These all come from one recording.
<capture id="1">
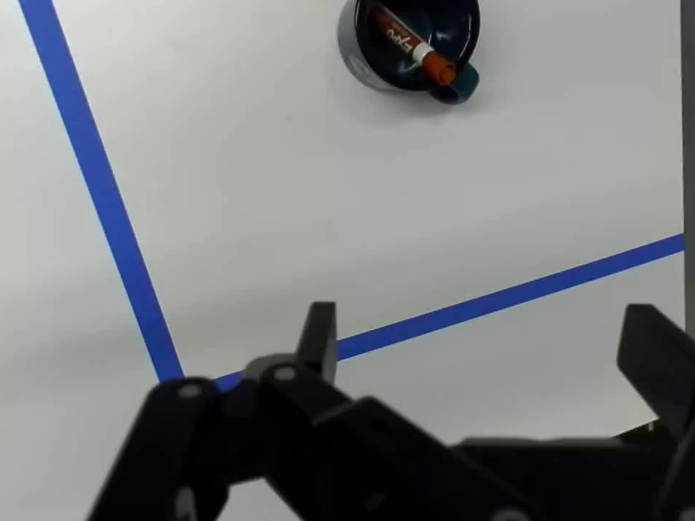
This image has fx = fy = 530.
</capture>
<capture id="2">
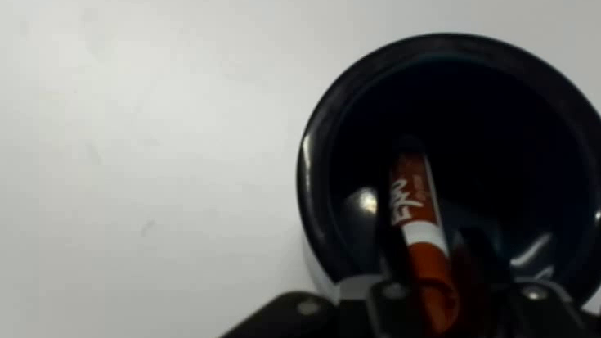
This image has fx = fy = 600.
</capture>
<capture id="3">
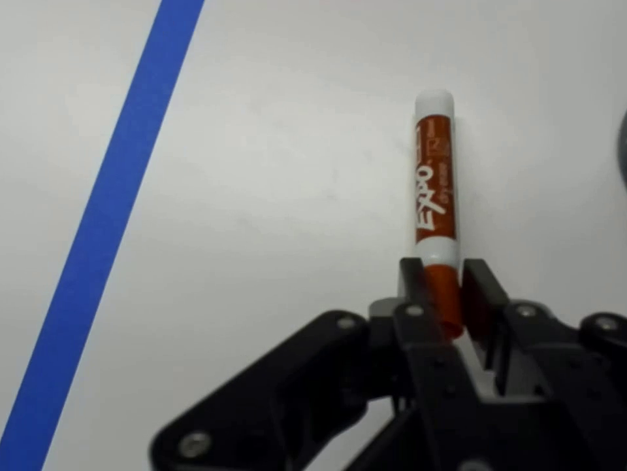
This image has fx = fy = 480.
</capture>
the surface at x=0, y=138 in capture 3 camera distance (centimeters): 27.2
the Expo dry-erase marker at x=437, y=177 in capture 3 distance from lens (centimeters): 18.8
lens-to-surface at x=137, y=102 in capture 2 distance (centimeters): 29.5
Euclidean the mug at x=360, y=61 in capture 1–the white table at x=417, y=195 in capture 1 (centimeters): 16.6
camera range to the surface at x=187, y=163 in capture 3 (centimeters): 25.3
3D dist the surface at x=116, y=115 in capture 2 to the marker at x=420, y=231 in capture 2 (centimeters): 17.0
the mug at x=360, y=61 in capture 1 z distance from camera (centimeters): 43.3
